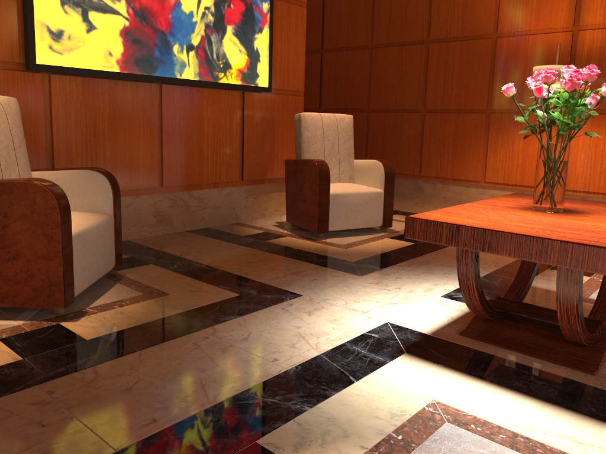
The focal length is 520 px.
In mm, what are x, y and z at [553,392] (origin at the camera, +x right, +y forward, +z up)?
(841, 1760, -626)

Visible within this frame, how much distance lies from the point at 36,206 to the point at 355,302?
151 centimetres

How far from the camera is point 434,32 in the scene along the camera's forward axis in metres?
6.09

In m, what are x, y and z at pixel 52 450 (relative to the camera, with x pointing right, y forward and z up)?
(-0.66, 1.37, -0.64)

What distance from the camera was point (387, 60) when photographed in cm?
655

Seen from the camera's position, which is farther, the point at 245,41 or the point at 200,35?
the point at 245,41

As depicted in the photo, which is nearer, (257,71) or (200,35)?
(200,35)

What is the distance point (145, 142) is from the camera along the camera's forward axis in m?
3.76

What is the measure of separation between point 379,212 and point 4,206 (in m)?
2.80

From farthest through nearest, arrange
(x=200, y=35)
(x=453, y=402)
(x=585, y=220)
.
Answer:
(x=200, y=35), (x=585, y=220), (x=453, y=402)

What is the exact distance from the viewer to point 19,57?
3.06 meters

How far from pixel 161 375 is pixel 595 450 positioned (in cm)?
134

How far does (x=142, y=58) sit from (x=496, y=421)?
3.10 m

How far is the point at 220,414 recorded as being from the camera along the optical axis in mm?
1565

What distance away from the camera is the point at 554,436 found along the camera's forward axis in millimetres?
1504

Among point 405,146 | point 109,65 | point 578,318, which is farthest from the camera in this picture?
point 405,146

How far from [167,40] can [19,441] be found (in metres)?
2.94

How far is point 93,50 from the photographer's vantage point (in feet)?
10.9

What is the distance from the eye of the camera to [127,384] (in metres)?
1.73

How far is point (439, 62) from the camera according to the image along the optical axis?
20.0ft

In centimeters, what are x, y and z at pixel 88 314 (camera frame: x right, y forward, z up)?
(-95, 233, -48)

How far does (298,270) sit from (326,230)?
37.1 inches

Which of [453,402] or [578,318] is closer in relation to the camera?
[453,402]
